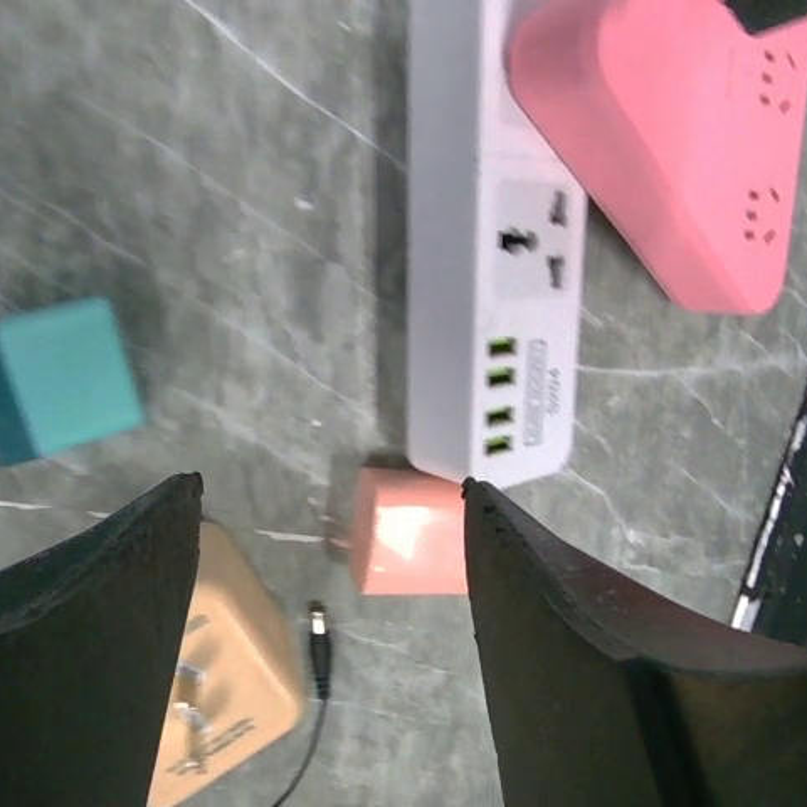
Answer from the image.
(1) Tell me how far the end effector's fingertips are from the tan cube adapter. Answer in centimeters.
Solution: 9.4 cm
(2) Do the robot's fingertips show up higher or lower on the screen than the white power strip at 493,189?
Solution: lower
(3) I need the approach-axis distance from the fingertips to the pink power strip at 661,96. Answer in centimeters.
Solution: 10.9 cm
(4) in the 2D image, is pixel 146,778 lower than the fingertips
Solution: yes
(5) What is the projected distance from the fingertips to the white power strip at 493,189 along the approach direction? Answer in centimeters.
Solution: 10.0 cm
